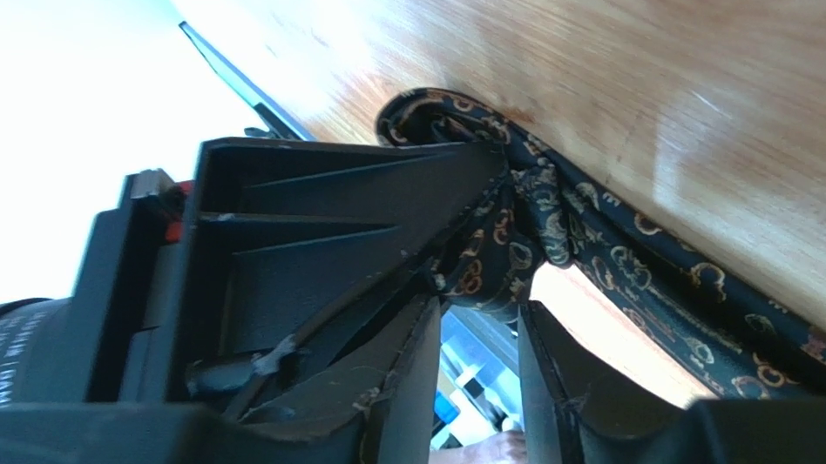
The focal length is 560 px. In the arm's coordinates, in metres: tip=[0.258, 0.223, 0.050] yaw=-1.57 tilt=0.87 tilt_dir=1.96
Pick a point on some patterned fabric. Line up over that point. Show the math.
Patterned fabric: pixel (548, 218)
Spot straight below the gripper: (550, 237)
Offset right in the picture ≈ -0.003 m
Offset up in the picture ≈ 0.007 m
Picture right, in the arm's axes = (cos(yaw), sin(yaw)) = (cos(-1.57), sin(-1.57)) = (0.001, -1.000)
Picture up, in the arm's axes = (-sin(yaw), cos(yaw)) = (1.000, 0.001)
Move = offset right × picture right + offset up × picture up = -0.003 × (0.001, -1.000) + 0.007 × (1.000, 0.001) = (0.007, 0.003) m
Target = tip + move = (0.258, 0.223) + (0.007, 0.003) = (0.265, 0.226) m
Distance to move = √(0.007² + 0.003²) = 0.008 m
Lined up before the move (within 0.02 m)? 0.008 < 0.02, so yes
